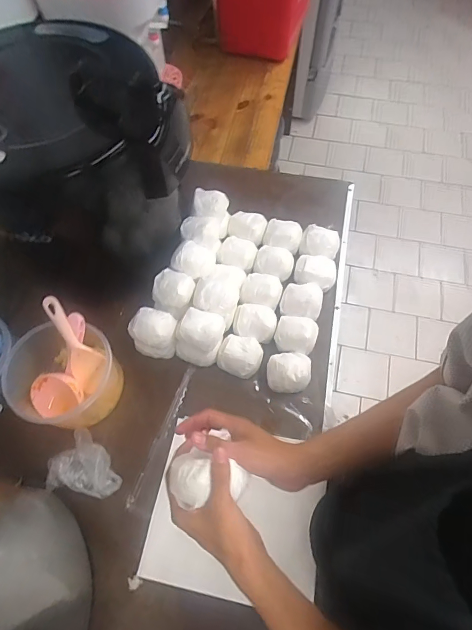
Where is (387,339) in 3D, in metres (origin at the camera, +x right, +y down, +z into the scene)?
(0.656, 0.108, 1.657)

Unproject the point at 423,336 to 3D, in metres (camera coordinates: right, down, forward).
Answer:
(0.807, 0.091, 1.649)

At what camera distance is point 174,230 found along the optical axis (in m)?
0.82

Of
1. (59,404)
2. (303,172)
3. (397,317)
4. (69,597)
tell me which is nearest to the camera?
(69,597)

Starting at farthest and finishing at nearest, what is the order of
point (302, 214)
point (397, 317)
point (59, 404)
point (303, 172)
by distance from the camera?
point (303, 172), point (397, 317), point (302, 214), point (59, 404)

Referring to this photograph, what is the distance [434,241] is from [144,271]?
1584 mm

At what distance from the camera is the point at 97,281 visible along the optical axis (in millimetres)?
775

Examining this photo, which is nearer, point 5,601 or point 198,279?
point 5,601

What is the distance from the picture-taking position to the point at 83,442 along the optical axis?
677 millimetres

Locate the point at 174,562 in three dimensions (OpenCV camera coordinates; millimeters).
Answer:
(-99, 400, 619)

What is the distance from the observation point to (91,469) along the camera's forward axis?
650 mm

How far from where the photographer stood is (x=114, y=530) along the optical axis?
2.079 feet

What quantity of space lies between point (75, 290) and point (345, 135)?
7.169ft

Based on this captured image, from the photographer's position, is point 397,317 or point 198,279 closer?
point 198,279

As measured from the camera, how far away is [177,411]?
73.1 cm

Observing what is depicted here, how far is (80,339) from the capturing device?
678 mm

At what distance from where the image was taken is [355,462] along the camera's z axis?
433mm

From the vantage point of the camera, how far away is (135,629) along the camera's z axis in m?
0.57

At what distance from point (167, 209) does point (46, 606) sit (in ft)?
2.27

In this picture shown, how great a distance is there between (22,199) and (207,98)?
2.677 feet

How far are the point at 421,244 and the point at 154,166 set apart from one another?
5.376 feet

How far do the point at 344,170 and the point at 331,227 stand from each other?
1.37m

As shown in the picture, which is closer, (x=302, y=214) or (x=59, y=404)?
(x=59, y=404)
